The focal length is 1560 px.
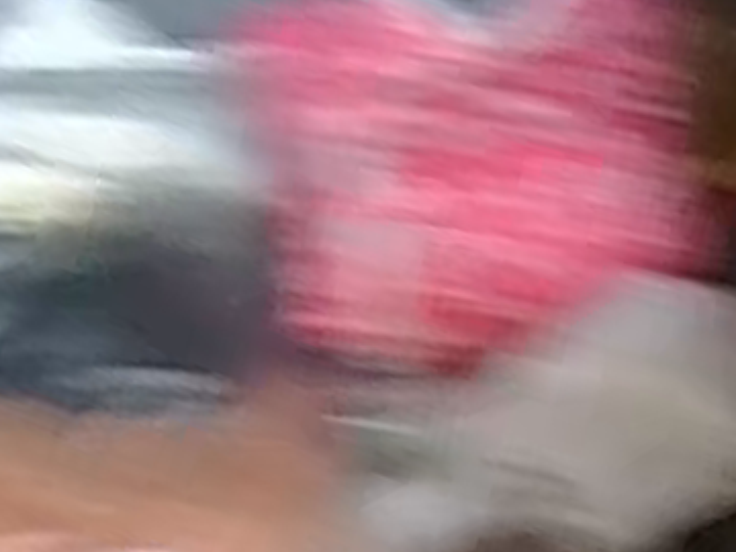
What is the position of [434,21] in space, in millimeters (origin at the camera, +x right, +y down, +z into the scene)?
(47, -175, 1092)

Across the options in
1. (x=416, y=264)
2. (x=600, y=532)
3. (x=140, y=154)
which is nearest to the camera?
(x=600, y=532)

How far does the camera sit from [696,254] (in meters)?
0.978

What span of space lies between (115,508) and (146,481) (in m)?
0.023

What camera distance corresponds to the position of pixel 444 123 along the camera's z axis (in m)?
1.024

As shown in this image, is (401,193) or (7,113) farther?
(7,113)

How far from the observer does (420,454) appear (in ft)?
3.115

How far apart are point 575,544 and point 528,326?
15.0 cm

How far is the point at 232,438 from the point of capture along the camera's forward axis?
94.2 centimetres

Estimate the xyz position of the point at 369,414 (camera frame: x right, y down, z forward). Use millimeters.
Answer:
(1, 85, 960)

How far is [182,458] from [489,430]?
18.4 centimetres

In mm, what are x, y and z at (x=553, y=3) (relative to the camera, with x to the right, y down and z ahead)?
(128, -188, 1084)

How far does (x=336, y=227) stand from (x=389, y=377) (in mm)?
104

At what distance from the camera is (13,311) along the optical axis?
0.875 m

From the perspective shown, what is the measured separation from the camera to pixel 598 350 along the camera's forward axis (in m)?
0.955

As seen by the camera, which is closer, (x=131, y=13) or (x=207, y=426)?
(x=207, y=426)

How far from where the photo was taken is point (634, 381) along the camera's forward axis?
94.1 centimetres

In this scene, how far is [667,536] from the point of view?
35.30 inches

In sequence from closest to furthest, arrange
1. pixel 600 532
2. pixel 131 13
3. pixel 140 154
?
pixel 600 532 → pixel 140 154 → pixel 131 13

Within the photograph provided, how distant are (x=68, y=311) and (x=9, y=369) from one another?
0.044 m

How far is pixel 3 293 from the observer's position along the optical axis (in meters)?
0.881

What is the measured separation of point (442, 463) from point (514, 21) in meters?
0.324

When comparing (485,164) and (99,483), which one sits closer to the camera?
(99,483)
